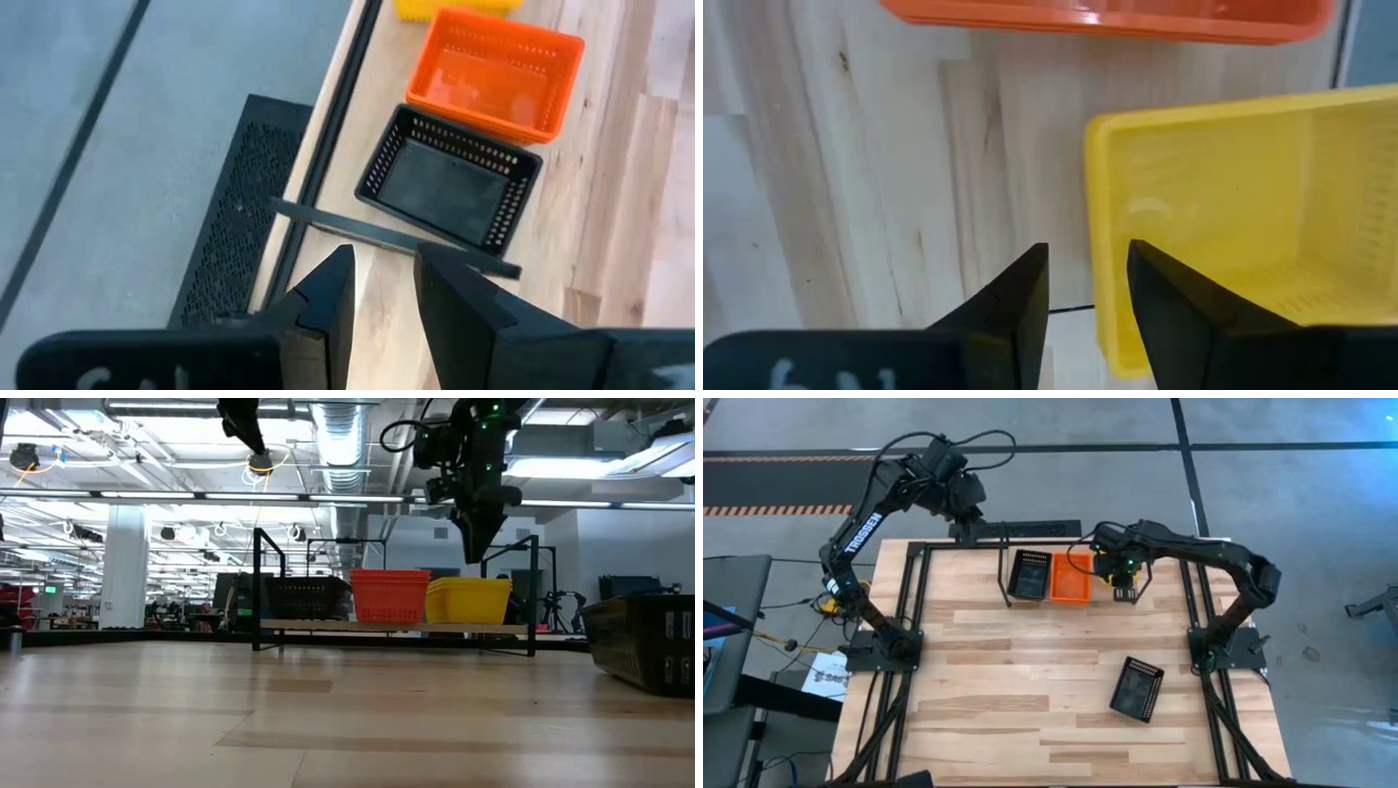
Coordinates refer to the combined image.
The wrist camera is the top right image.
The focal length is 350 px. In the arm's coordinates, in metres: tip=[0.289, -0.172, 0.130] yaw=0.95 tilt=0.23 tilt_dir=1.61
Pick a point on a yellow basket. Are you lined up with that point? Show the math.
Yellow basket: pixel (1224, 216)
Spot straight below the gripper: (1034, 180)
Error right in the image ≈ 0.127 m
Error up in the image ≈ -0.025 m
Image right, in the arm's axes = (cos(yaw), sin(yaw)) = (cos(0.95), sin(0.95)) = (0.582, 0.813)
Image up, in the arm's axes = (-sin(yaw), cos(yaw)) = (-0.813, 0.582)
Move = error right * image right + error up * image up = 0.127 * (0.582, 0.813) + (-0.025) * (-0.813, 0.582) = (0.094, 0.089) m
New position = tip + move = (0.289, -0.172) + (0.094, 0.089) = (0.383, -0.083) m
Distance to move = sqrt(0.094^2 + 0.089^2) = 0.129 m
Lined up (within 0.02 m)? 0.129 >= 0.02, so no
